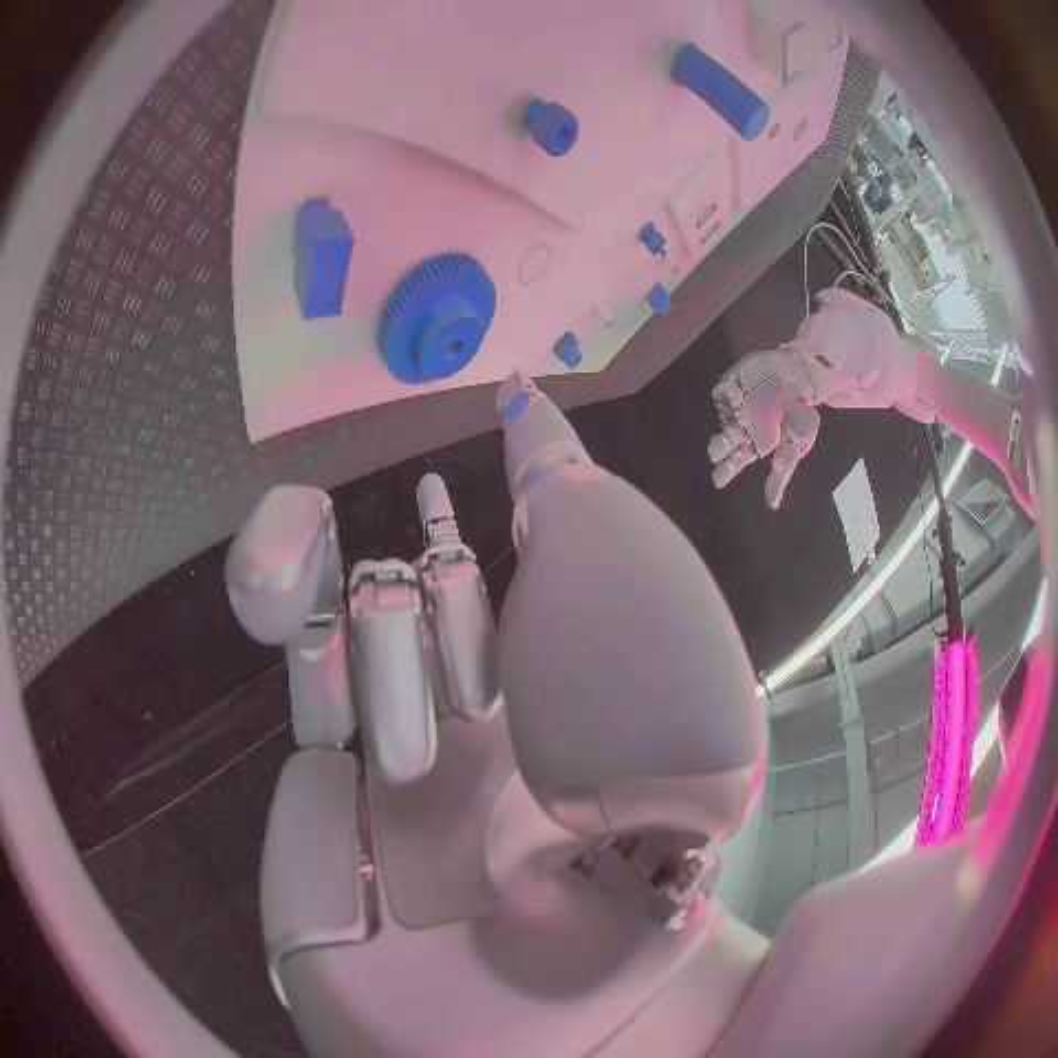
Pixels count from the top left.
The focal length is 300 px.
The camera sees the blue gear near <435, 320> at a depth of 11.1 cm.
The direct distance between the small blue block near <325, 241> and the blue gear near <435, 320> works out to 6.3 cm.
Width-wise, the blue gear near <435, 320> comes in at 5.6 cm.
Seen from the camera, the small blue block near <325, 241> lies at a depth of 5.1 cm.
